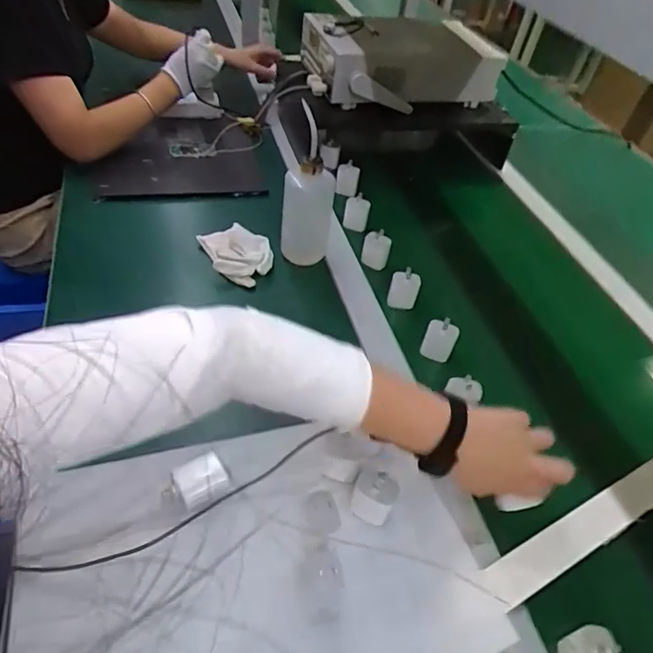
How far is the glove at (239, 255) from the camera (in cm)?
78.7
